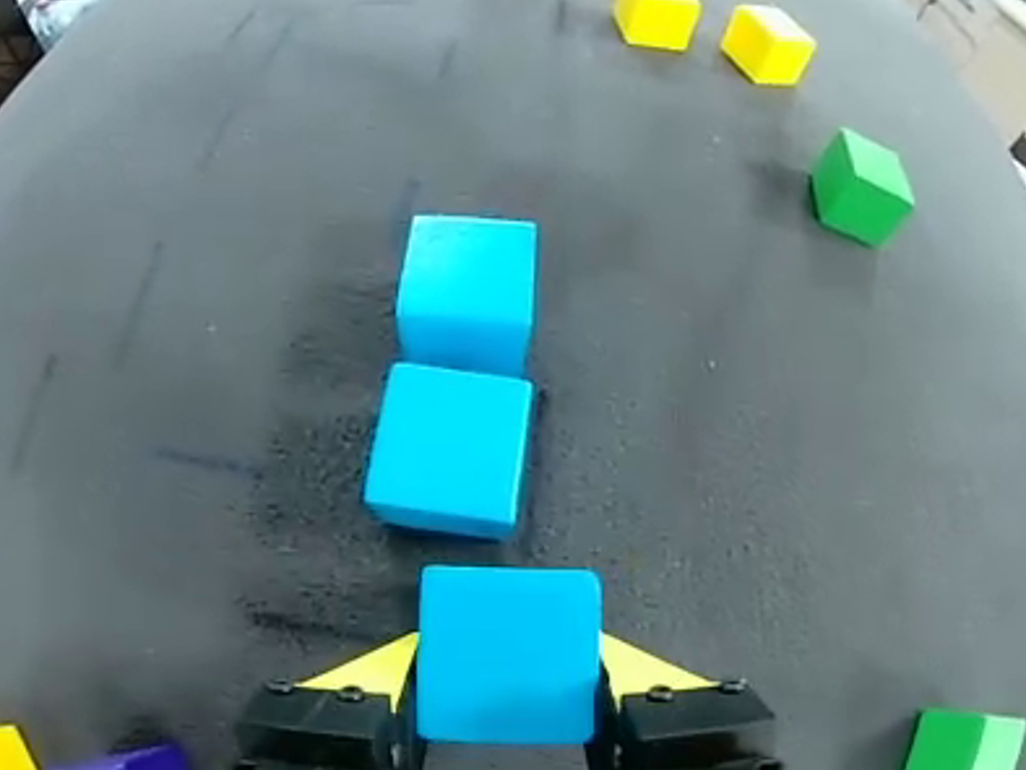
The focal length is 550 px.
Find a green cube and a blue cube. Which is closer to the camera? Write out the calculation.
Green cube: pixel (863, 193), depth ≈ 15.3 cm
Blue cube: pixel (470, 266), depth ≈ 12.2 cm
Depths: 12.2 < 15.3
Closer to the camera: blue cube
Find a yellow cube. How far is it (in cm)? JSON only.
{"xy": [654, 6], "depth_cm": 18.1}
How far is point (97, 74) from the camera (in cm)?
19.0
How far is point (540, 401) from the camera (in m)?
0.14
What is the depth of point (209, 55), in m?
0.19
